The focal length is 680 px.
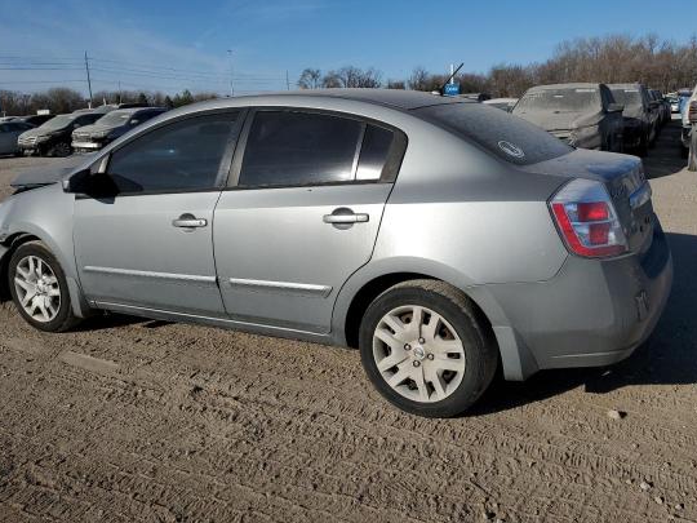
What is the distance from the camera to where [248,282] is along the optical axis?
3798 millimetres

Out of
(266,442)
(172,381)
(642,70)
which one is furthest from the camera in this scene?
(642,70)

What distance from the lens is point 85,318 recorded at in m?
4.72

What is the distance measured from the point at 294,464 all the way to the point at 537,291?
136 centimetres

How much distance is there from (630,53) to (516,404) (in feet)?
254

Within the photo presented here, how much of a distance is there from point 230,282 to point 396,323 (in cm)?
104

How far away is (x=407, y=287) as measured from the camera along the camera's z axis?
3.34 metres

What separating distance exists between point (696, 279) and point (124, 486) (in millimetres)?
4667

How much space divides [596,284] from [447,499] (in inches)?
45.5

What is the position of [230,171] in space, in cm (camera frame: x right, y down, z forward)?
(-68, -52, 388)

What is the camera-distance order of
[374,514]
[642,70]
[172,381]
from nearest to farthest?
1. [374,514]
2. [172,381]
3. [642,70]

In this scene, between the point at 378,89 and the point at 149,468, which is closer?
the point at 149,468

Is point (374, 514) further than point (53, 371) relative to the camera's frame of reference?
No

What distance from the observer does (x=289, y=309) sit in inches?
147

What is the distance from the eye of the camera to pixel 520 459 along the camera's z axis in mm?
3046

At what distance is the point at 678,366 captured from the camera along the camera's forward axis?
391 centimetres

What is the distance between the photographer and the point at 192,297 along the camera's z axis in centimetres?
406

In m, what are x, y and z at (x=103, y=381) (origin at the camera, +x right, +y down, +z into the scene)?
(-1.46, 0.71, 4.01)

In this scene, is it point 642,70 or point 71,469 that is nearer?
point 71,469

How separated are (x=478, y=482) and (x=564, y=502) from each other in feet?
1.16

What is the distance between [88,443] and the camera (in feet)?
10.8

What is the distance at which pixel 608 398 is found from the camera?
3.59 m

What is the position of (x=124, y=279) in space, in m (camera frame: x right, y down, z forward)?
(-1.43, 0.12, 4.31)
